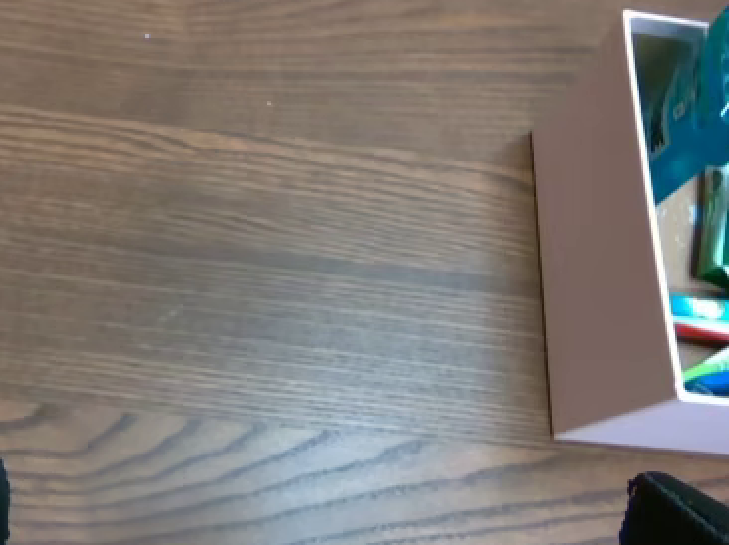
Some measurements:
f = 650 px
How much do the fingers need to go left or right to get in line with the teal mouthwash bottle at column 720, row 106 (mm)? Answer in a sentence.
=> That's 162 millimetres to the right.
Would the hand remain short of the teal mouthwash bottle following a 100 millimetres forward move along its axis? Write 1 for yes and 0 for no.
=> 1
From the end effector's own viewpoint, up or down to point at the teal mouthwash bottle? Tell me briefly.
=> Up, in the camera frame.
